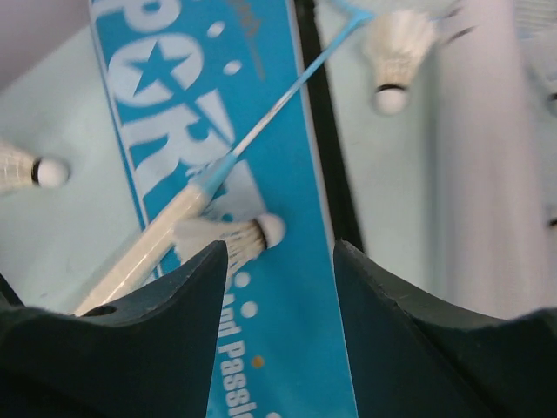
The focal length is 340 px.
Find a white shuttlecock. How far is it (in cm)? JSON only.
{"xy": [401, 35], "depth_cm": 29.6}
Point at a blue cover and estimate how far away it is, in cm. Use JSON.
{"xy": [196, 69], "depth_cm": 35.9}
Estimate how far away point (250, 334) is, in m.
0.26
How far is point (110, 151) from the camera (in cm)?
34.1
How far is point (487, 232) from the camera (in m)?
0.23
